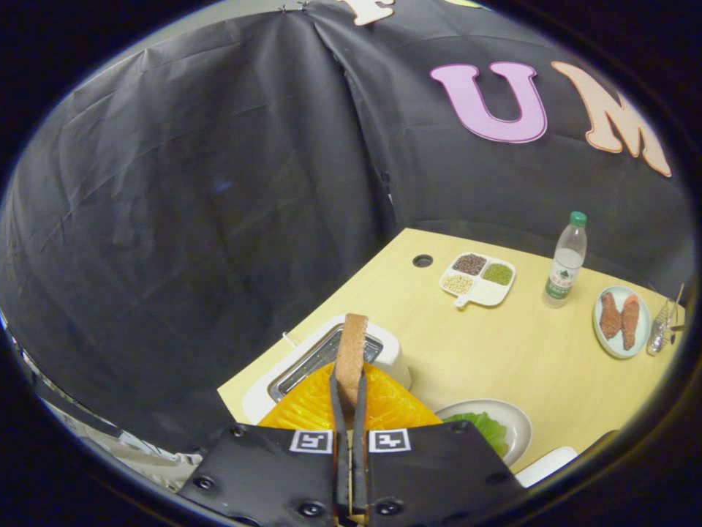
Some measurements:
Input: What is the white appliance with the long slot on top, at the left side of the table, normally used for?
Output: Toasting bread
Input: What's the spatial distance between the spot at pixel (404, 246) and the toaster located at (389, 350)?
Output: Around 51.6 cm
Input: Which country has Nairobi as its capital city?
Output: Kenya
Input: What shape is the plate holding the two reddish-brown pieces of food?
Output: Oval
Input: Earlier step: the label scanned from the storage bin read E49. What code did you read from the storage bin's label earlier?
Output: The storage bin's label read E49.
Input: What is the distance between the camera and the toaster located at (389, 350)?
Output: Around 24.7 cm
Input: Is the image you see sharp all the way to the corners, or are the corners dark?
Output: The corners are dark
